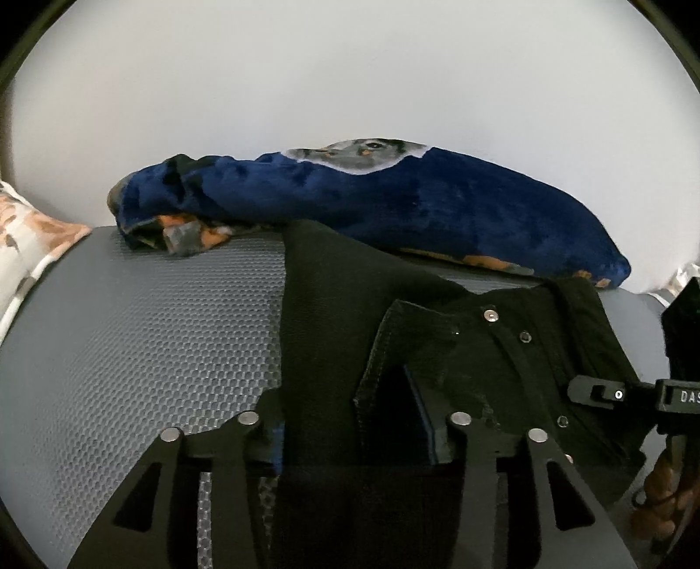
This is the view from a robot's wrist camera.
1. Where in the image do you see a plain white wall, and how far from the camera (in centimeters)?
(350, 75), 23.6 cm
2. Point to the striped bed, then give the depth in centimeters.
No striped bed visible
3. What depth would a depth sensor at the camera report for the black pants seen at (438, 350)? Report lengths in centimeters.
14.5
